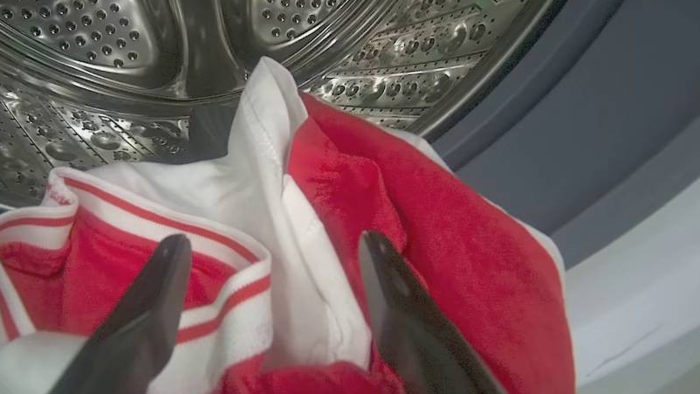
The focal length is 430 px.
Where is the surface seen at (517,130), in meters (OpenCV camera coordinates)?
(0.062, -0.025, 0.174)

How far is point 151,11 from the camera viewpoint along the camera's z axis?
38.7cm

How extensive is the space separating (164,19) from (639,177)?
1.324 feet

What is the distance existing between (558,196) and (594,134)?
2.3 cm

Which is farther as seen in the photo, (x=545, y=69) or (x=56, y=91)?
(x=56, y=91)

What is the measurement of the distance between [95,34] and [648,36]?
422 millimetres

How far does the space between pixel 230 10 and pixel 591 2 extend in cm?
34.8

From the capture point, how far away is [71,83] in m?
0.367

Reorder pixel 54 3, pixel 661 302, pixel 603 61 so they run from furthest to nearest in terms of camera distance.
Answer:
pixel 54 3 > pixel 661 302 > pixel 603 61

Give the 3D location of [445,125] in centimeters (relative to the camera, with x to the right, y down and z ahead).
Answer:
(4.1, -3.2, 20.1)

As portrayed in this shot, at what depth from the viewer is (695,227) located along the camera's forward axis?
0.194 m

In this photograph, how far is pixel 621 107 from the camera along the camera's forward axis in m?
0.147

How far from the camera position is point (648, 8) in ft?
0.467

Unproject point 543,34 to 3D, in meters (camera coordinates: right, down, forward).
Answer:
(0.073, -0.062, 0.174)

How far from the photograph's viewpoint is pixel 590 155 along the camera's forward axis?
0.153 metres

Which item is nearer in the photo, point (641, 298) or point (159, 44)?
point (641, 298)

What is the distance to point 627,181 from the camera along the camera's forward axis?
6.09 inches

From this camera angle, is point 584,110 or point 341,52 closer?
point 584,110

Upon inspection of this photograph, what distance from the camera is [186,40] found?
16.12 inches

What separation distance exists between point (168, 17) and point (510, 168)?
366 mm

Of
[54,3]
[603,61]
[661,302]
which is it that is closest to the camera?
[603,61]

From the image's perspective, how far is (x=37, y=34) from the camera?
34.1cm
